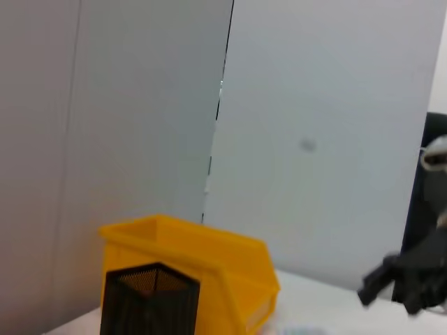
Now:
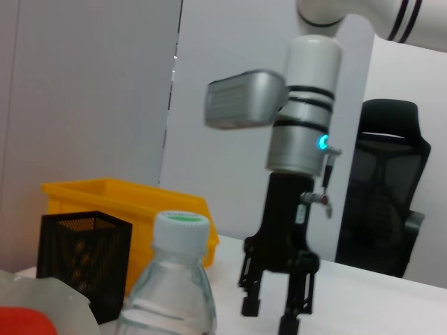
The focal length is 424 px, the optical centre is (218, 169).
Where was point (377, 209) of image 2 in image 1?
[417, 225]
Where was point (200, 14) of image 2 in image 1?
[250, 37]
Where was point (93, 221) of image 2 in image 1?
[155, 272]
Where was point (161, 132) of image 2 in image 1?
[208, 160]
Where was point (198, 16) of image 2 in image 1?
[247, 39]
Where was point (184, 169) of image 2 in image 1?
[231, 197]
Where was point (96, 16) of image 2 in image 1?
[151, 48]
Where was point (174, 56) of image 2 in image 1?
[222, 81]
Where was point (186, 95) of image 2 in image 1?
[233, 121]
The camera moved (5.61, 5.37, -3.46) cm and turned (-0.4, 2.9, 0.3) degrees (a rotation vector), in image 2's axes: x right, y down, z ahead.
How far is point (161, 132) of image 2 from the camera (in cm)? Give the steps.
Same point in image 1: (208, 160)
Lens distortion: small
Corrected for the turn = (208, 160) rotated by (0.4, -2.9, -0.3) degrees = (186, 157)
Parallax in x = 186 - 161 = 25 px
Pixels from centre = 186 - 218 = -32 px
Depth = (focal length · move right - pixels from centre · move ahead) / parallax = (424 · 5.61 - (-32) · (-3.46)) / 25 = (2378.64 - 110.72) / 25 = 2267.92 / 25 = 90.7 cm
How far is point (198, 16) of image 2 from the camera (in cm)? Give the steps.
Same point in image 1: (247, 39)
Lens distortion: small
Corrected for the turn = (247, 39) rotated by (0.4, -2.9, -0.3) degrees = (225, 36)
Parallax in x = 225 - 198 = 27 px
Pixels from centre = 225 - 218 = 7 px
Depth = (focal length · move right - pixels from centre · move ahead) / parallax = (424 · 5.61 - 7 · (-3.46)) / 27 = (2378.64 - (-24.22)) / 27 = 2402.86 / 27 = 89.0 cm
